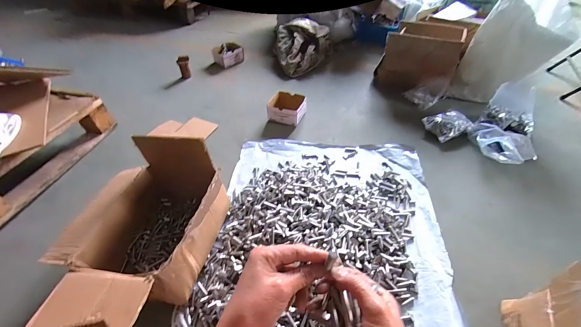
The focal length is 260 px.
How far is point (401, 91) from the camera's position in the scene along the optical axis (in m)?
1.390

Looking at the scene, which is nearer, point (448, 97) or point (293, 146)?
point (293, 146)

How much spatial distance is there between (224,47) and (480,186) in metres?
1.603

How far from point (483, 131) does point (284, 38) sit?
119.2 centimetres

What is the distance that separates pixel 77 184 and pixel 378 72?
4.906 ft

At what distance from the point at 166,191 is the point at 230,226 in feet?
0.810

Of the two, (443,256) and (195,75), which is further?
(195,75)

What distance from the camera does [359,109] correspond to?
1.278 metres

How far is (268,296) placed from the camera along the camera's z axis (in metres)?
0.246

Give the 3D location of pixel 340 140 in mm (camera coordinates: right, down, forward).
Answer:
(216, -100, 1131)

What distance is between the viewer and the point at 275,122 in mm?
1256

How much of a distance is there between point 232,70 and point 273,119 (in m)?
0.644

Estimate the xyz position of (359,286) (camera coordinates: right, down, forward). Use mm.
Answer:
(68, 121, 257)

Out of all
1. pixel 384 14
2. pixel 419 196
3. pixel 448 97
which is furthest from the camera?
pixel 384 14

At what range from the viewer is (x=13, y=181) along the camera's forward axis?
0.910 metres

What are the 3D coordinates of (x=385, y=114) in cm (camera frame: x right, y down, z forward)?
(45.9, -23.8, 125.7)

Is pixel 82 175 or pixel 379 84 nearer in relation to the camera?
pixel 82 175

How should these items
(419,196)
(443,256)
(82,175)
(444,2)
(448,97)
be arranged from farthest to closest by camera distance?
(444,2) → (448,97) → (82,175) → (419,196) → (443,256)

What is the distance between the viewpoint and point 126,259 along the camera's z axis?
747mm

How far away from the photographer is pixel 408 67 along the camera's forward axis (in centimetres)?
131.4

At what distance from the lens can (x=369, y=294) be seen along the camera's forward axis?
0.818 feet

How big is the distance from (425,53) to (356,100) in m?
0.376

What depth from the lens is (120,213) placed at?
0.733 m
